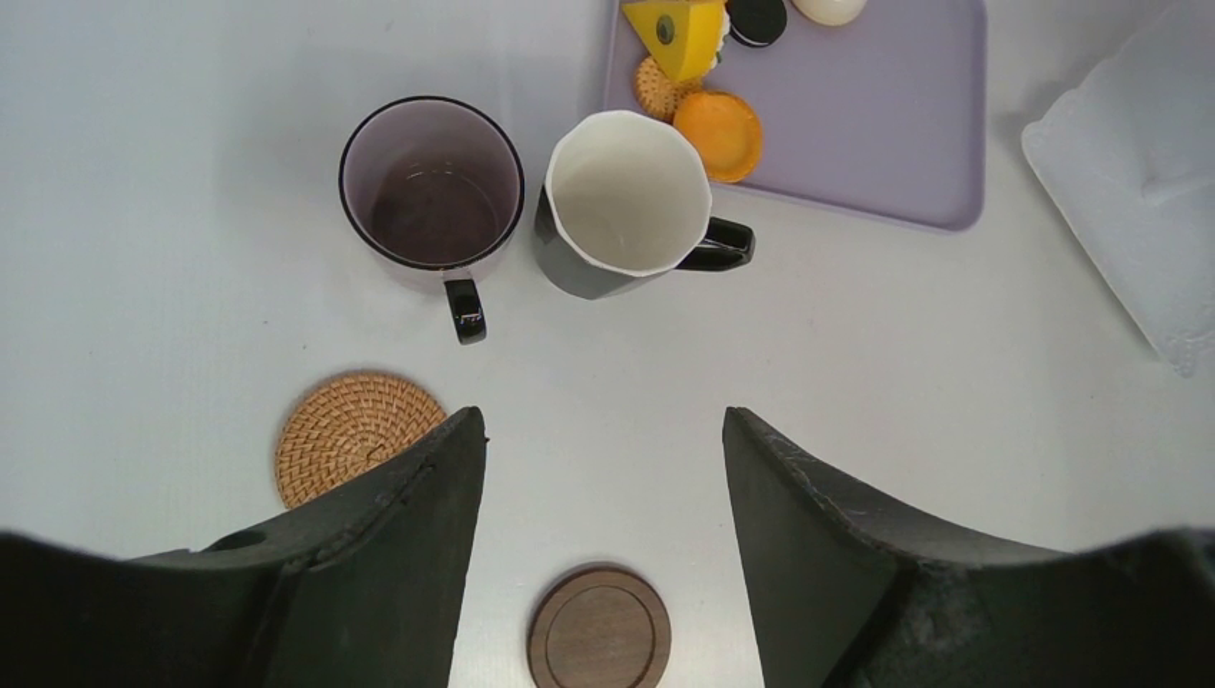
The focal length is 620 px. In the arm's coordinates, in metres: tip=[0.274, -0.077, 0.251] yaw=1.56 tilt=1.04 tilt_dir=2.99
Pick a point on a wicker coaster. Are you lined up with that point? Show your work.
Wicker coaster: pixel (368, 414)
Going straight down, the gripper lands at: (515, 430)
Gap right in the picture ≈ -0.085 m
Gap up in the picture ≈ 0.009 m
Picture right, in the arm's axes = (cos(yaw), sin(yaw)) = (cos(1.56), sin(1.56)) = (0.011, 1.000)
Picture up, in the arm's axes = (-sin(yaw), cos(yaw)) = (-1.000, 0.011)
Move = gap right * picture right + gap up * picture up = -0.085 * (0.011, 1.000) + 0.009 * (-1.000, 0.011) = (-0.010, -0.085) m
Target = tip + move = (0.274, -0.077) + (-0.010, -0.085) = (0.264, -0.162) m
Length of the move = sqrt((-0.010)^2 + (-0.085)^2) = 0.086 m
Lined up (within 0.02 m)? 0.086 >= 0.02, so no
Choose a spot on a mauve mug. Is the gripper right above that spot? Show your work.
Mauve mug: pixel (431, 171)
Going straight down, the gripper lands at: (515, 430)
Gap right in the picture ≈ -0.055 m
Gap up in the picture ≈ 0.156 m
Picture right, in the arm's axes = (cos(yaw), sin(yaw)) = (cos(1.56), sin(1.56)) = (0.011, 1.000)
Picture up, in the arm's axes = (-sin(yaw), cos(yaw)) = (-1.000, 0.011)
Move = gap right * picture right + gap up * picture up = -0.055 * (0.011, 1.000) + 0.156 * (-1.000, 0.011) = (-0.157, -0.053) m
Target = tip + move = (0.274, -0.077) + (-0.157, -0.053) = (0.117, -0.130) m
Length of the move = sqrt((-0.157)^2 + (-0.053)^2) = 0.166 m
Lined up (within 0.02 m)? 0.166 >= 0.02, so no
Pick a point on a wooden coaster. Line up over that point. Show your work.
Wooden coaster: pixel (601, 624)
Going straight down, the gripper lands at: (515, 430)
Gap right in the picture ≈ 0.054 m
Gap up in the picture ≈ -0.118 m
Picture right, in the arm's axes = (cos(yaw), sin(yaw)) = (cos(1.56), sin(1.56)) = (0.011, 1.000)
Picture up, in the arm's axes = (-sin(yaw), cos(yaw)) = (-1.000, 0.011)
Move = gap right * picture right + gap up * picture up = 0.054 * (0.011, 1.000) + (-0.118) * (-1.000, 0.011) = (0.119, 0.053) m
Target = tip + move = (0.274, -0.077) + (0.119, 0.053) = (0.393, -0.024) m
Length of the move = sqrt(0.119^2 + 0.053^2) = 0.130 m
Lined up to begin with (within 0.02 m)? 0.130 >= 0.02, so no
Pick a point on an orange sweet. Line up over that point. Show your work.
Orange sweet: pixel (719, 125)
Going straight down, the gripper lands at: (515, 430)
Gap right in the picture ≈ 0.128 m
Gap up in the picture ≈ 0.200 m
Picture right, in the arm's axes = (cos(yaw), sin(yaw)) = (cos(1.56), sin(1.56)) = (0.011, 1.000)
Picture up, in the arm's axes = (-sin(yaw), cos(yaw)) = (-1.000, 0.011)
Move = gap right * picture right + gap up * picture up = 0.128 * (0.011, 1.000) + 0.200 * (-1.000, 0.011) = (-0.199, 0.130) m
Target = tip + move = (0.274, -0.077) + (-0.199, 0.130) = (0.075, 0.053) m
Length of the move = sqrt((-0.199)^2 + 0.130^2) = 0.238 m
Lined up to begin with (within 0.02 m)? 0.238 >= 0.02, so no
